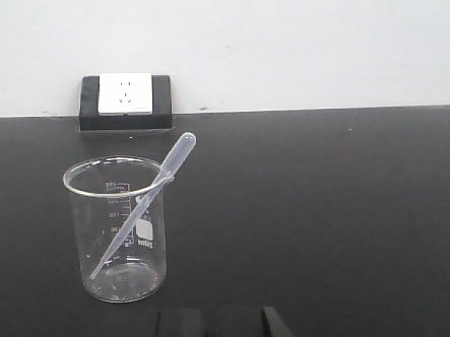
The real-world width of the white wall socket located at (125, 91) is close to 8.5 cm.
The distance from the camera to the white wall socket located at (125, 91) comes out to 83.1 cm.
